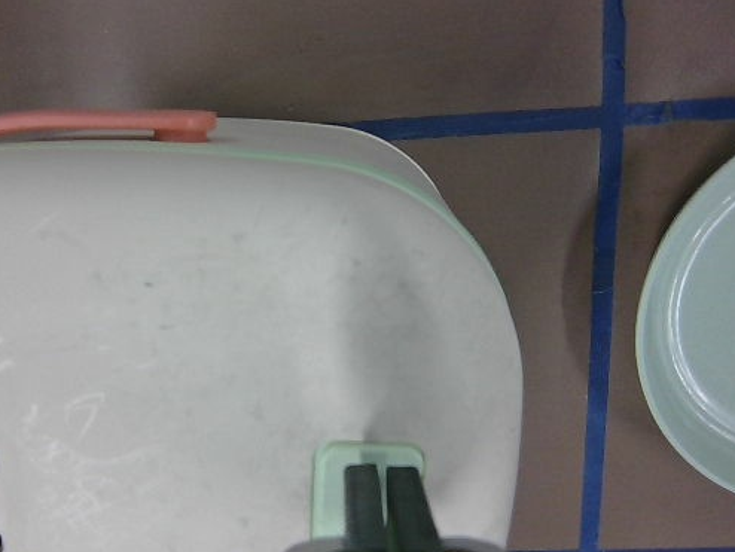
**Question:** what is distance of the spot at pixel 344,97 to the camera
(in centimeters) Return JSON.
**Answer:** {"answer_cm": 31.3}

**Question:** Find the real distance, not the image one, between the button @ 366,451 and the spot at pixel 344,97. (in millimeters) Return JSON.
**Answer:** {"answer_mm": 196}

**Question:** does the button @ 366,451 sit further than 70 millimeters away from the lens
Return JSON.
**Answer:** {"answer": true}

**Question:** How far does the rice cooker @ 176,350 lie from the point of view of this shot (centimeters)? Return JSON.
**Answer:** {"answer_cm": 15.3}

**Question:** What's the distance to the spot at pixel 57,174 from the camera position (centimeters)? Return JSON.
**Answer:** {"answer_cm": 15.5}

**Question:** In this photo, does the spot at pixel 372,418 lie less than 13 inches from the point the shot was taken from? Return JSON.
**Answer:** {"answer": true}

